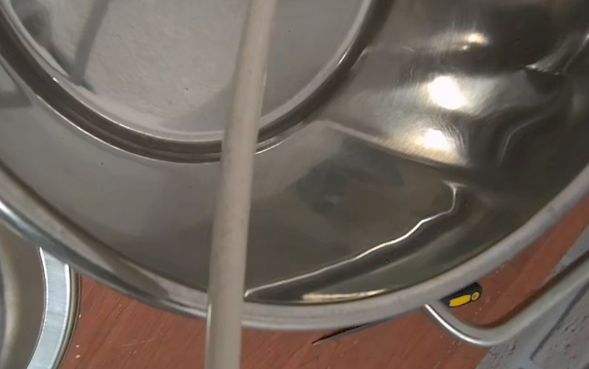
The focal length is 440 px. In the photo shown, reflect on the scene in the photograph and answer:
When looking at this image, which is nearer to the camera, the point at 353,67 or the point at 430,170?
the point at 430,170

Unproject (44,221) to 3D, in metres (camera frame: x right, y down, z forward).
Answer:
(-0.053, 0.007, 0.086)

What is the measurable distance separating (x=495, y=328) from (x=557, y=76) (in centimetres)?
9.7

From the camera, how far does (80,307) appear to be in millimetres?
266

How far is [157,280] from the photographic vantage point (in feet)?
0.339

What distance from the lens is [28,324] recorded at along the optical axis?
0.247 meters

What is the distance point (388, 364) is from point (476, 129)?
0.296 m

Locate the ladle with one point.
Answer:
[243, 117]

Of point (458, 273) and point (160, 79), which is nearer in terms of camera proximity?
point (458, 273)

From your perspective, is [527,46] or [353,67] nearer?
[527,46]

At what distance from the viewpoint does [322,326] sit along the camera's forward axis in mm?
130

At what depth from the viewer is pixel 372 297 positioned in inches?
5.55

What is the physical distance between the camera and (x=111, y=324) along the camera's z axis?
0.282 metres

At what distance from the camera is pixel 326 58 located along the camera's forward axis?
0.942ft

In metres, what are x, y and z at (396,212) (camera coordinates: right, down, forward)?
(0.040, 0.011, 0.189)

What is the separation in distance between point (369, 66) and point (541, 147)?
12.1 cm

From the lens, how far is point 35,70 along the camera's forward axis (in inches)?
8.32

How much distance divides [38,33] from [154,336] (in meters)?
0.199
